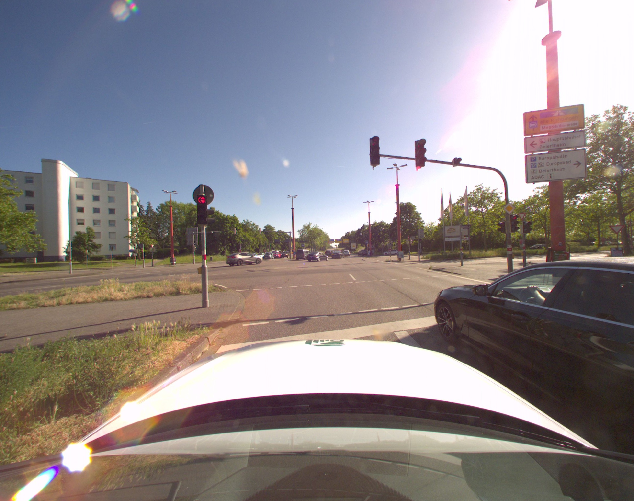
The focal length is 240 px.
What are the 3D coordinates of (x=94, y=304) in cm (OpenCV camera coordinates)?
(-752, 181, 784)

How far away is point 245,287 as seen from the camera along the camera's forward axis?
10741 millimetres

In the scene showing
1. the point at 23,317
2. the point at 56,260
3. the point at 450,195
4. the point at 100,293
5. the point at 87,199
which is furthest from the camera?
the point at 87,199

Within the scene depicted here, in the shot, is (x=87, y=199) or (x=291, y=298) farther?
(x=87, y=199)

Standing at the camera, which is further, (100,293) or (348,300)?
(100,293)

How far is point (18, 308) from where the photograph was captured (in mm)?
7641

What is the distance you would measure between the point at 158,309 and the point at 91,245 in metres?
54.3

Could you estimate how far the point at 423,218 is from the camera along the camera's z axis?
65237mm

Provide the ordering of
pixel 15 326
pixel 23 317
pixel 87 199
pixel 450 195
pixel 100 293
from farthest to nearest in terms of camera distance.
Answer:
1. pixel 87 199
2. pixel 450 195
3. pixel 100 293
4. pixel 23 317
5. pixel 15 326

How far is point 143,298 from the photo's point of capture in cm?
870

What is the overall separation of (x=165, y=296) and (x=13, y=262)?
62.6 meters

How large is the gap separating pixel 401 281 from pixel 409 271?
530 centimetres

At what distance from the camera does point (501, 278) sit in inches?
115

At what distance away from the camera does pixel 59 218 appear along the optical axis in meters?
48.2

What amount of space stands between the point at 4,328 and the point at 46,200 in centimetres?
6431

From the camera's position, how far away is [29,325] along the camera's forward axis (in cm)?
547

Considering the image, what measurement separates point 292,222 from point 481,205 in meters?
32.4

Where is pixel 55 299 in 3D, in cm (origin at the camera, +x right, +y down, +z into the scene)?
(-932, 172, 831)

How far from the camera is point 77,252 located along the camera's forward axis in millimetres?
42200

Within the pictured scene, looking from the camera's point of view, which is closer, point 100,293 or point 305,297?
point 305,297

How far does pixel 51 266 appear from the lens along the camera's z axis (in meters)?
41.2

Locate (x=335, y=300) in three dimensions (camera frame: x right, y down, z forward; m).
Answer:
(0.45, 1.60, 7.48)

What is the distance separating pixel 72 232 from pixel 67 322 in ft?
221
